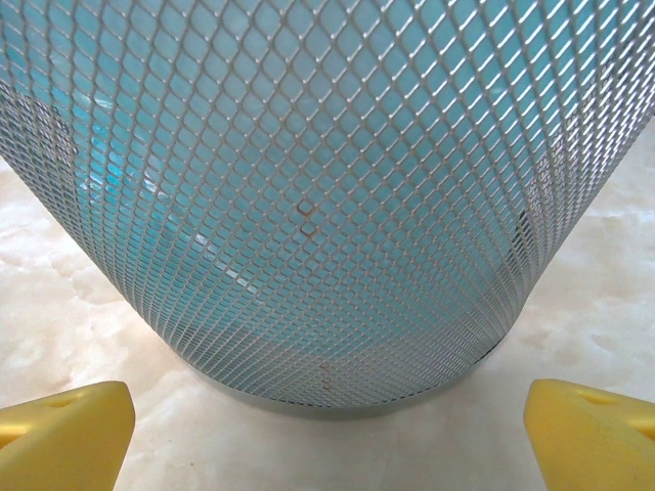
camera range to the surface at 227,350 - 12.9 centimetres.
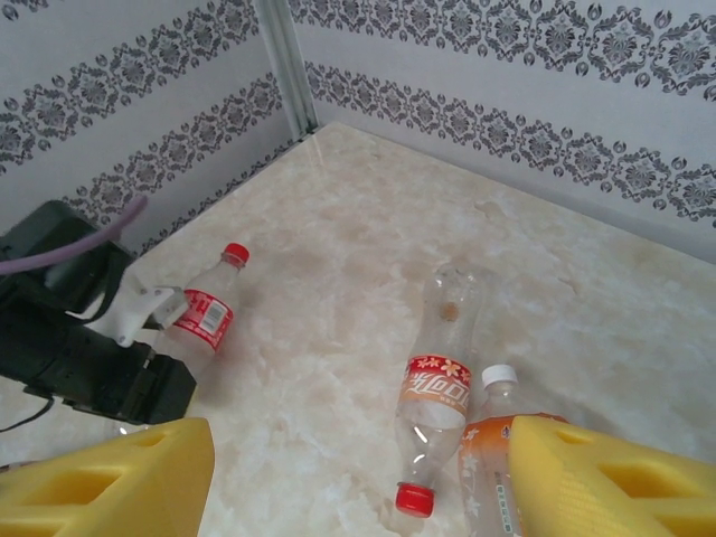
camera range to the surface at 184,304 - 43.8 centimetres.
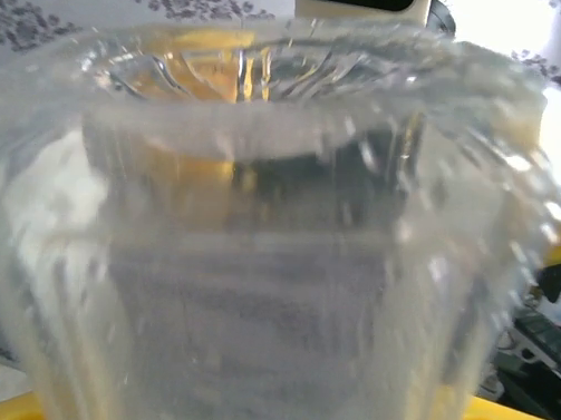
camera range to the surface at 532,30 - 67.1 centimetres.
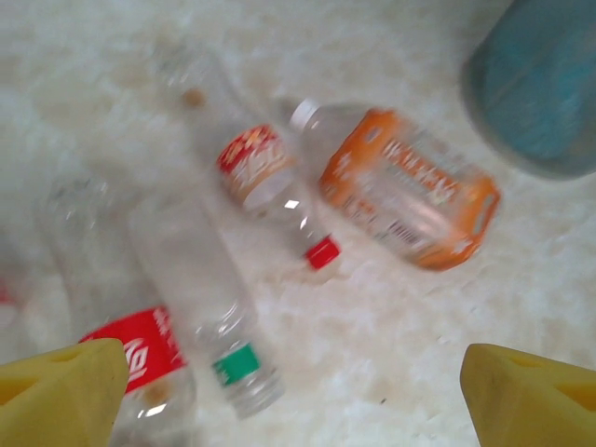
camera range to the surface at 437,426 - 31.3 centimetres.
